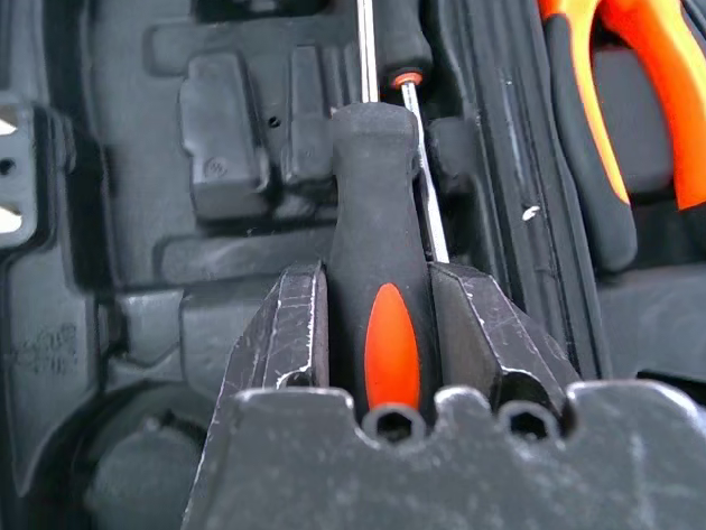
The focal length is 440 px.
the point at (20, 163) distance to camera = 11.2 cm
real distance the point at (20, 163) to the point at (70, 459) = 7.8 cm
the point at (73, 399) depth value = 11.1 cm
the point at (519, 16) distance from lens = 12.6 cm
